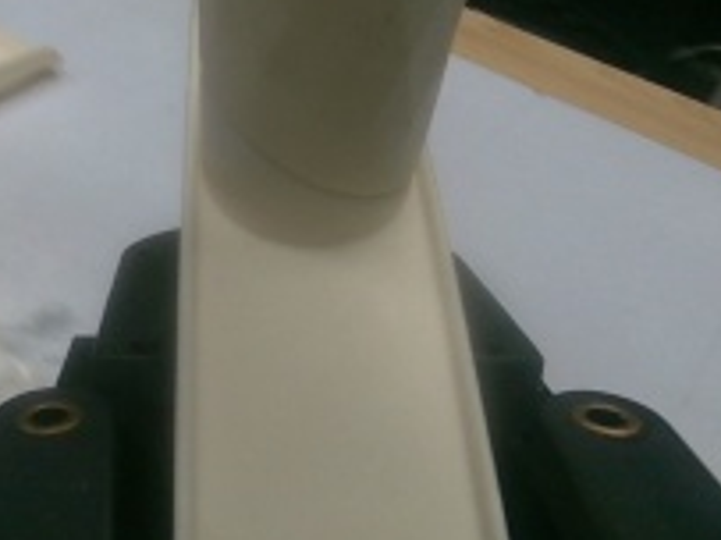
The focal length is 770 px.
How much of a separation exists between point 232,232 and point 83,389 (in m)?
0.026

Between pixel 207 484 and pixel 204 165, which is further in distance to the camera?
pixel 204 165

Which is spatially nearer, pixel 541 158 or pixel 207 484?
pixel 207 484

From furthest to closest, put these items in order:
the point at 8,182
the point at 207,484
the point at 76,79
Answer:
the point at 76,79, the point at 8,182, the point at 207,484

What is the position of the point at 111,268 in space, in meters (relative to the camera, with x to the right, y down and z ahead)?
(-0.090, -0.001, 0.270)

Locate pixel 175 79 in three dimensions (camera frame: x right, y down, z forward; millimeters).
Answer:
(-90, -93, 366)

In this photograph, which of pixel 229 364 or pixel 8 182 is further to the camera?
pixel 8 182

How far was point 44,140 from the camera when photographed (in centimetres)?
31.4

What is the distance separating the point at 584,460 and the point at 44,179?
274 millimetres

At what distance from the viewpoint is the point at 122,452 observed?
73mm

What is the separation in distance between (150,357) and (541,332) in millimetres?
226

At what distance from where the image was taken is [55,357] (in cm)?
23.7

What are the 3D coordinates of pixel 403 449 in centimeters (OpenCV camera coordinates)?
(0.4, 1.7, 7.6)

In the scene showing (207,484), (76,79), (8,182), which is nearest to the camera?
(207,484)

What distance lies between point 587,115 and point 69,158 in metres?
0.253

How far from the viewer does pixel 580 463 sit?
0.234 ft

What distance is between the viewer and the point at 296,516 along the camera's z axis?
0.230ft

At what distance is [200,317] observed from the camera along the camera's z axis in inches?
3.22

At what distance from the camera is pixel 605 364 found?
286 millimetres

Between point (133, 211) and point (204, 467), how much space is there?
0.238 metres

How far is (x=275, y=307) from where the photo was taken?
84 millimetres

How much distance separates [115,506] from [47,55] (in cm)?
32.3

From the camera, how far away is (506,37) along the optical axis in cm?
48.9
